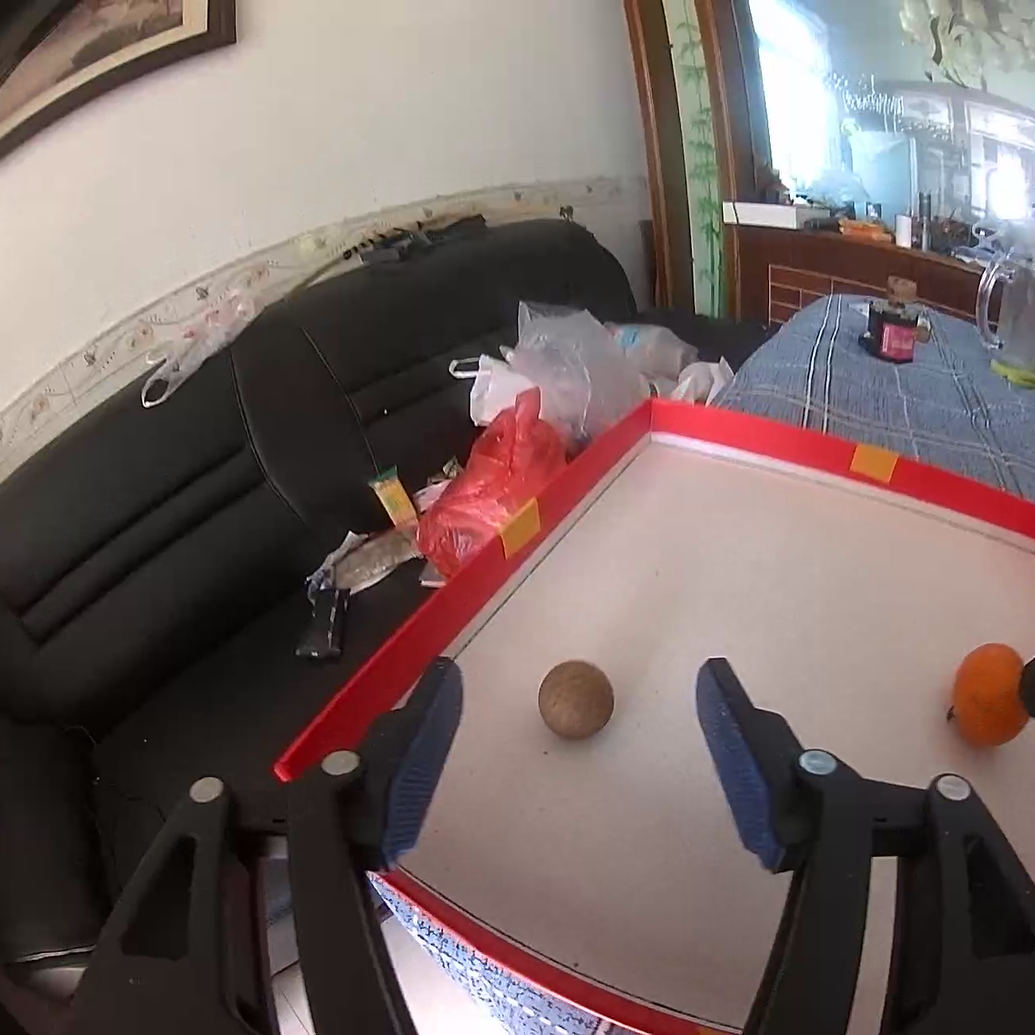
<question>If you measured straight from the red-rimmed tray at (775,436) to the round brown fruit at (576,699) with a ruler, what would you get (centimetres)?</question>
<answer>19 centimetres</answer>
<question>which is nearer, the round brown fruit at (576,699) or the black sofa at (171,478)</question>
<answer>the round brown fruit</answer>
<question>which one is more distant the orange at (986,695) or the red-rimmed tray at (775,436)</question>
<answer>the red-rimmed tray</answer>
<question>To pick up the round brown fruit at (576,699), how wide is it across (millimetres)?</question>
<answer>23 millimetres</answer>
